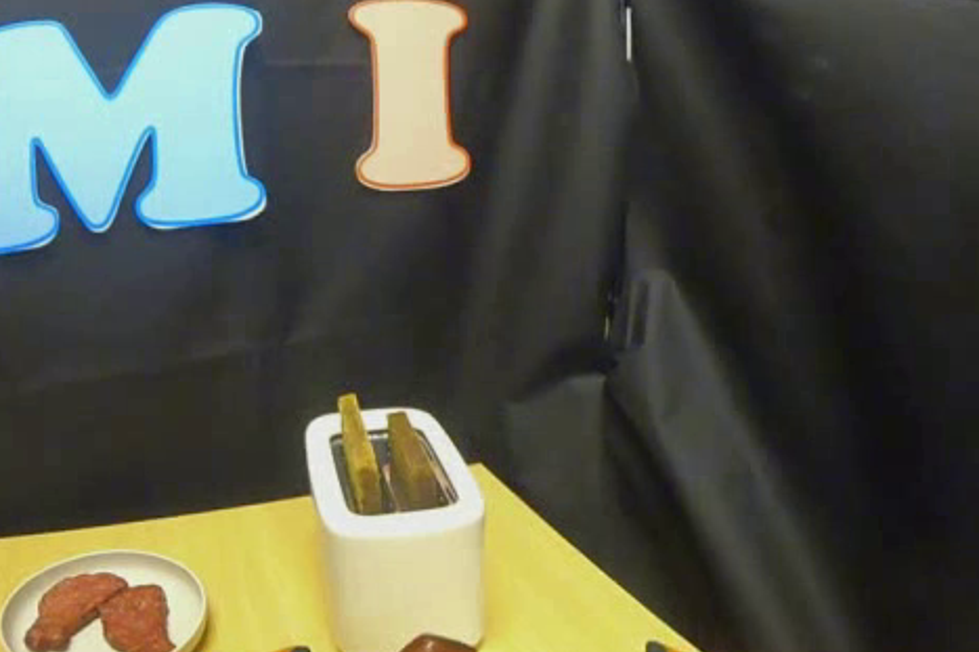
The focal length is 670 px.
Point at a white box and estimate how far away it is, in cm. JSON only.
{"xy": [401, 556], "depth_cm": 45.3}
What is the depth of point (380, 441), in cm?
54.5
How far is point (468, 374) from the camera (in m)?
0.957
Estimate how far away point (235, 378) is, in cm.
77.5
